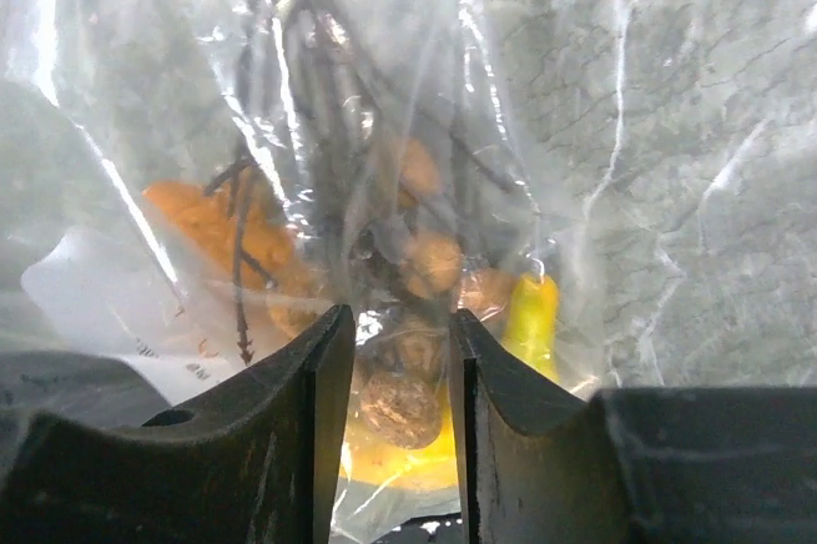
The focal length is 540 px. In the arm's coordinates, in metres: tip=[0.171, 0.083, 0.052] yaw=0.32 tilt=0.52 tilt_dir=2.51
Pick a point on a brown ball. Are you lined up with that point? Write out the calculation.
Brown ball: pixel (397, 397)
Spot straight below the gripper: (427, 281)
Offset right in the picture ≈ -0.003 m
Offset up in the picture ≈ -0.031 m
Picture right, in the arm's axes = (cos(yaw), sin(yaw)) = (cos(0.32), sin(0.32)) = (0.949, 0.315)
Picture up, in the arm's axes = (-sin(yaw), cos(yaw)) = (-0.315, 0.949)
Move = offset right × picture right + offset up × picture up = -0.003 × (0.949, 0.315) + (-0.031) × (-0.315, 0.949) = (0.007, -0.030) m
Target = tip + move = (0.171, 0.083) + (0.007, -0.030) = (0.178, 0.053) m
Distance to move = √(0.007² + (-0.030)²) = 0.031 m
Lined up (within 0.02 m)? 0.031 ≥ 0.02, so no
